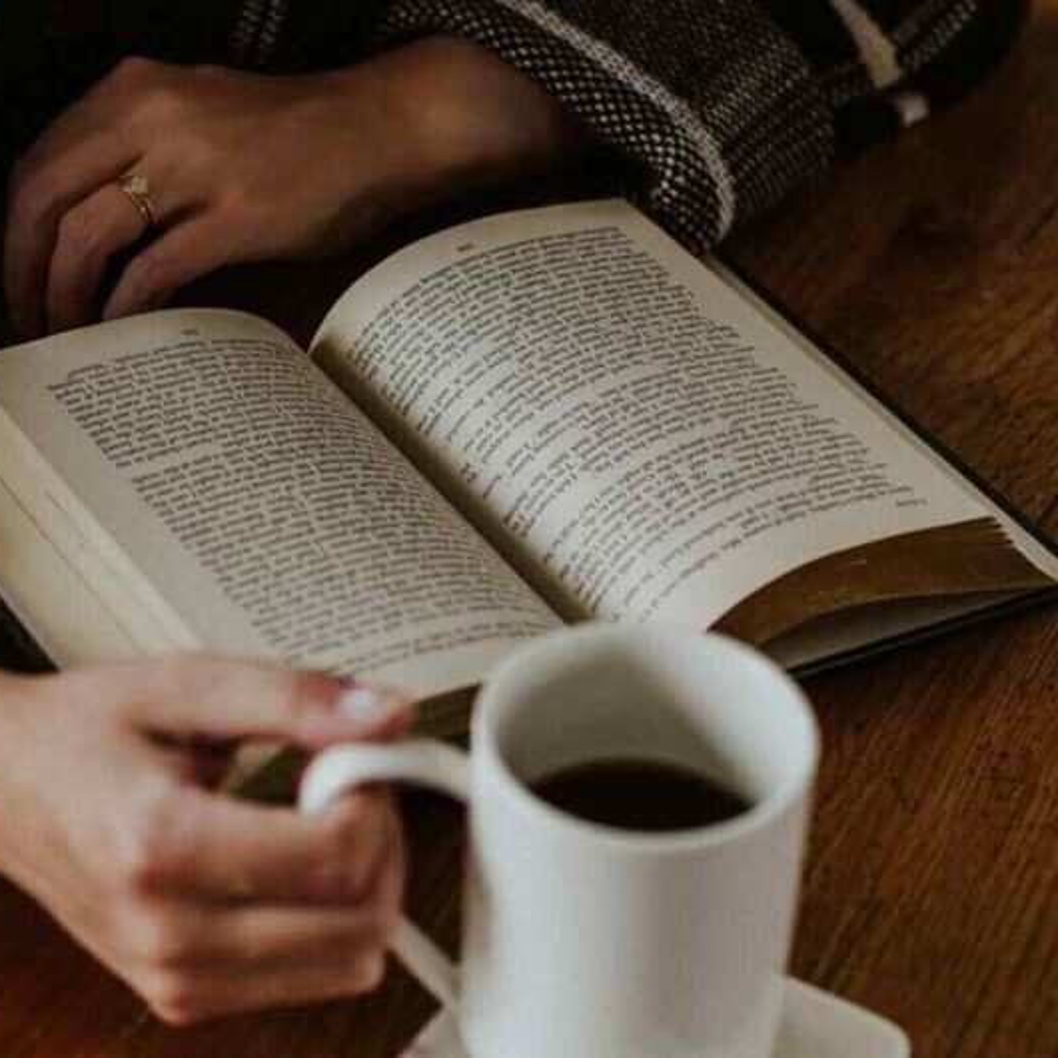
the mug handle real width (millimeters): 39
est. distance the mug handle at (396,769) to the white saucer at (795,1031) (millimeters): 149
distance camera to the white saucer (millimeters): 765
